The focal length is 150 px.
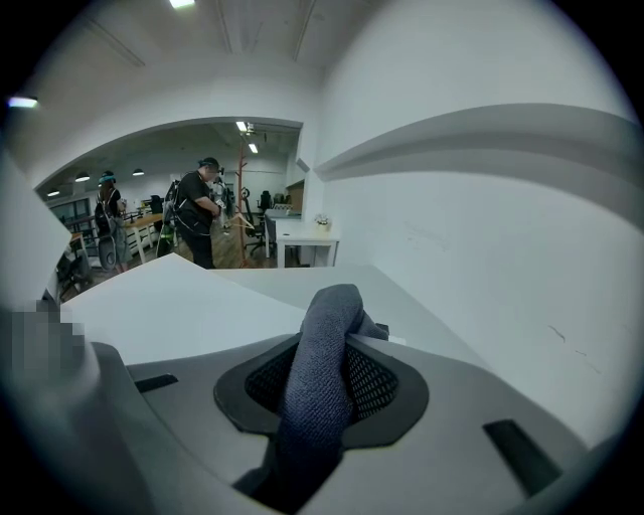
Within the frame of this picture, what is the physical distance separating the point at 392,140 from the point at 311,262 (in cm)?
190.6

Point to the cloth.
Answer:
(320, 387)

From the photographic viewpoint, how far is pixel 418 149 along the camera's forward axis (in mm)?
564

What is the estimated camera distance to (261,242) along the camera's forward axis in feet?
9.156

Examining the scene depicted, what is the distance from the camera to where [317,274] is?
30.50 inches

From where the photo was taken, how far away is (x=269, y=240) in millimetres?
2506

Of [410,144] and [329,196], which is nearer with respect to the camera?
[410,144]

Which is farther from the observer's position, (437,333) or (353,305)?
(437,333)

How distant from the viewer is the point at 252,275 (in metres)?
0.690

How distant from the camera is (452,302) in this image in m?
0.468

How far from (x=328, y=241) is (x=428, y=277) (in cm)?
96.8

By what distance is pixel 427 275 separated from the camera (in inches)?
23.07

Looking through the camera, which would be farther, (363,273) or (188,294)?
(363,273)

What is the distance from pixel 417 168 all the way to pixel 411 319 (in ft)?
2.239

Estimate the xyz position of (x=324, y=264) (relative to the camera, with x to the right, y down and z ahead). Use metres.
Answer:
(0.012, 0.035, 1.836)

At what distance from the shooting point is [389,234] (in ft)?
2.665

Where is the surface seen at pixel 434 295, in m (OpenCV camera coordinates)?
(0.466, 0.143, 0.549)

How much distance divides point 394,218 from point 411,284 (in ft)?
1.174
